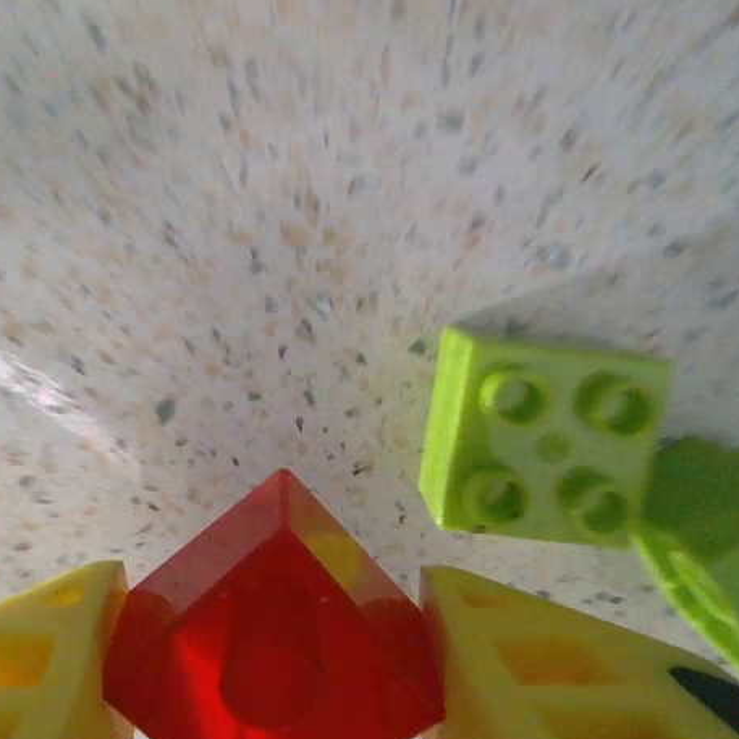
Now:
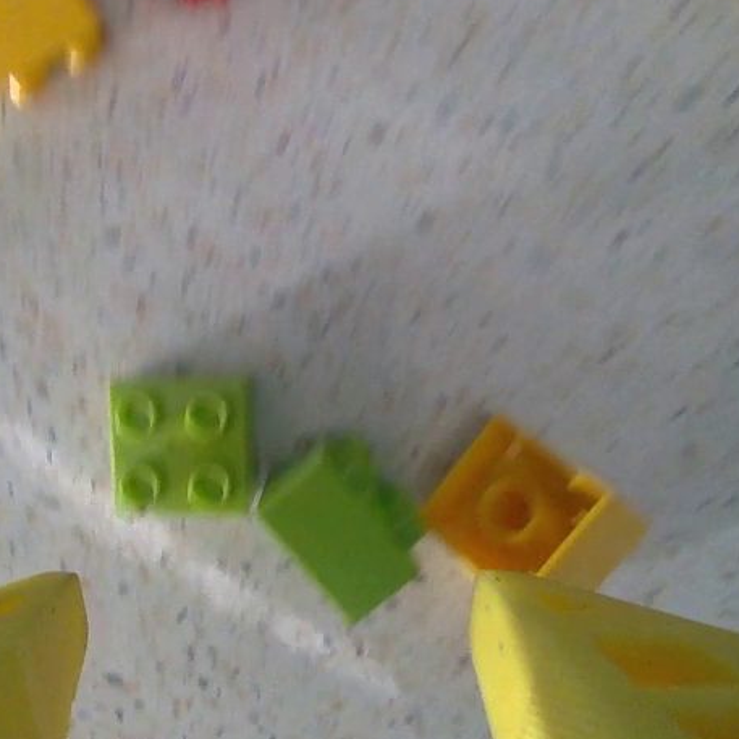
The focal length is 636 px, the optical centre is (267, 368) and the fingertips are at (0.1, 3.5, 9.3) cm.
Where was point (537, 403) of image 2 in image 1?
out of view
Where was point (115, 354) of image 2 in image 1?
[424, 289]
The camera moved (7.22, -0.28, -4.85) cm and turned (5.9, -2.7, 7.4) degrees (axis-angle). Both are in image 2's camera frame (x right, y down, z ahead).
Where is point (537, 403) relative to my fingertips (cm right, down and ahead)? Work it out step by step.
In image 1: out of view, so can't triangulate
Depth: about 15.4 cm
Right of the camera = (x - centre x) * depth / focal length = (537 - 267) * 15.4 / 636 = 6.5 cm
Down from the camera = (y - centre y) * depth / focal length = (403 - 368) * 15.4 / 636 = 0.8 cm
Offset = (right, down, depth) - fingertips = (6.5, 0.8, 15.4) - (0.1, 3.5, 9.3) = (6.4, -2.7, 6.1) cm
Between the fingers? no
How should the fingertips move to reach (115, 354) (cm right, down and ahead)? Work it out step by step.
In image 1: (424, 289)
Lens distortion: small
With the camera's turn undone = (424, 289) rotated by (-5.9, 2.7, -7.4) degrees = (447, 333)
Parallax in x = 447 - 115 = 332 px
Pixels from centre = 447 - 267 = 180 px
Depth = (focal length * move right - pixels from centre * move ahead) / parallax = (636 * 7.22 - 180 * (-4.85)) / 332 = (4591.92 - (-873)) / 332 = 5464.92 / 332 = 16.5 cm
Right of the camera = (x - centre x) * depth / focal length = (115 - 267) * 16.5 / 636 = -3.9 cm
Down from the camera = (y - centre y) * depth / focal length = (354 - 368) * 16.5 / 636 = -0.4 cm
Offset = (right, down, depth) - fingertips = (-3.9, -0.4, 16.5) - (0.1, 3.5, 9.3) = (-4.0, -3.9, 7.2) cm
Between the fingers? no
